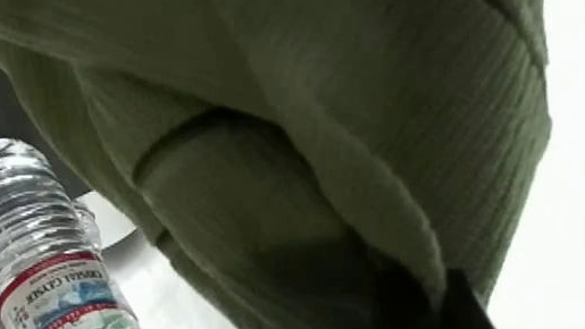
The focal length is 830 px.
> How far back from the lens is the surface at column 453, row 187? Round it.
approximately 17 cm
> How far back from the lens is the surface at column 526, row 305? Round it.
approximately 78 cm
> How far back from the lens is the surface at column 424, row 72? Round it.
approximately 17 cm
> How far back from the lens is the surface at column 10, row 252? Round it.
approximately 44 cm
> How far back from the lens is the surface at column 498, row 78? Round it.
approximately 17 cm
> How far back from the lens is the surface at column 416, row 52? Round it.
approximately 17 cm
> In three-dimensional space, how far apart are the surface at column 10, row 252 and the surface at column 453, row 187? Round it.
approximately 33 cm
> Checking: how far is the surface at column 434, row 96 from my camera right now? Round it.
approximately 17 cm
